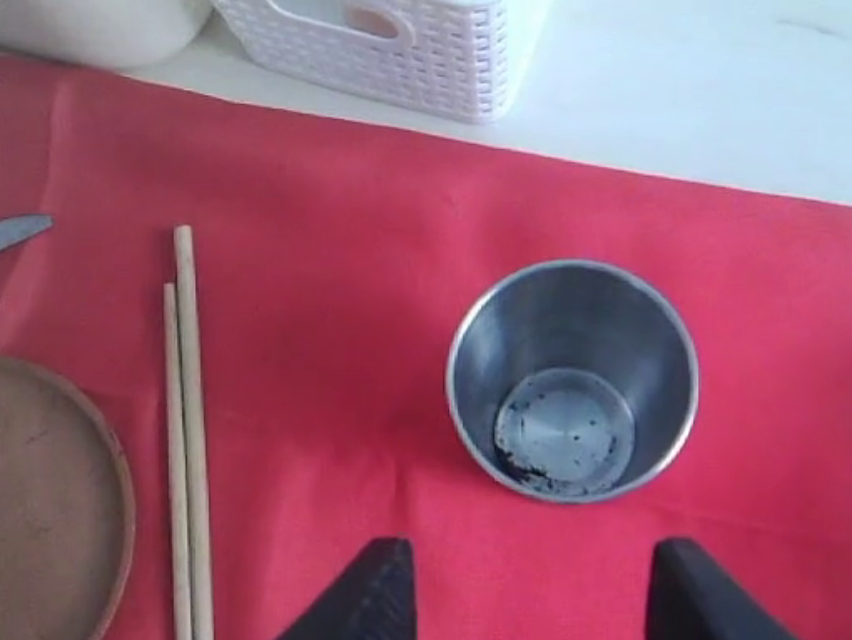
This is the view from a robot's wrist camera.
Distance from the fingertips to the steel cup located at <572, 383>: 213 mm.
